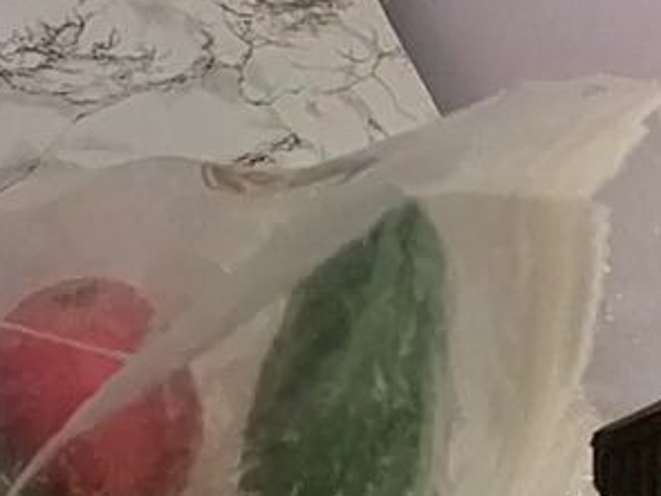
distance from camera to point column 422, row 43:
0.729 meters.
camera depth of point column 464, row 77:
0.696 meters.
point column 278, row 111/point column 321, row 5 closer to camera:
Point column 278, row 111.
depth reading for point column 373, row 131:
0.608 meters.
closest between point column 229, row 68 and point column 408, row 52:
Point column 229, row 68.
